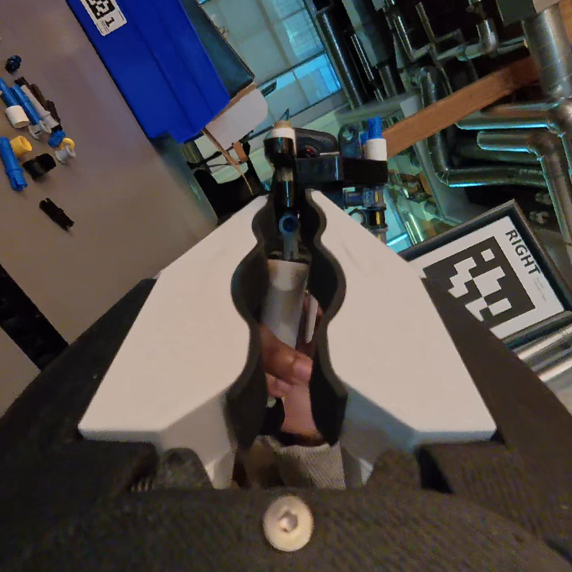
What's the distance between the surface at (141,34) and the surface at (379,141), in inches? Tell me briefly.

The distance from the surface at (141,34) to the surface at (379,141) is 15.4in.

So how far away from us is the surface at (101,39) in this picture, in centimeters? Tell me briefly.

The distance between the lens and the surface at (101,39) is 41.5cm.

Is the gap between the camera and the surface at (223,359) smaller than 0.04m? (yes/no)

No.

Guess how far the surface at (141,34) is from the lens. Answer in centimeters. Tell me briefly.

Seen from the camera, the surface at (141,34) lies at a depth of 41.2cm.

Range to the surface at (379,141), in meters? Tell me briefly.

The surface at (379,141) has a depth from the camera of 0.141m.

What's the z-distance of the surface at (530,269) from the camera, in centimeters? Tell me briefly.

From the viewpoint of this photo, the surface at (530,269) is 77.9cm away.

